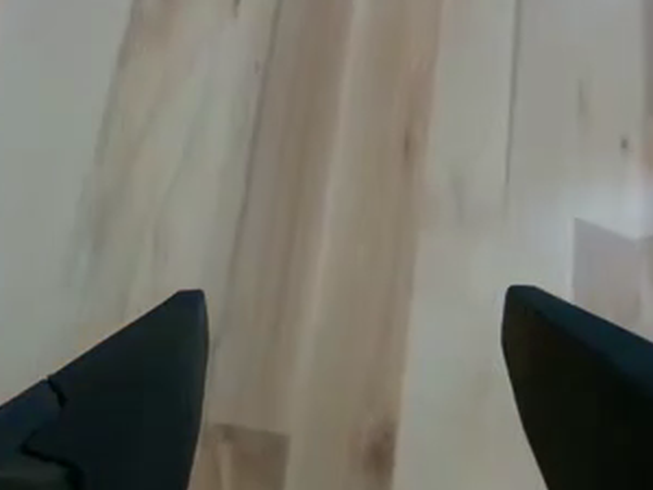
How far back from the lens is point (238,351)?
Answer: 24.1 centimeters.
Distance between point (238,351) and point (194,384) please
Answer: 14.4 centimeters.
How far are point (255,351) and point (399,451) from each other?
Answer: 6.8 centimeters.
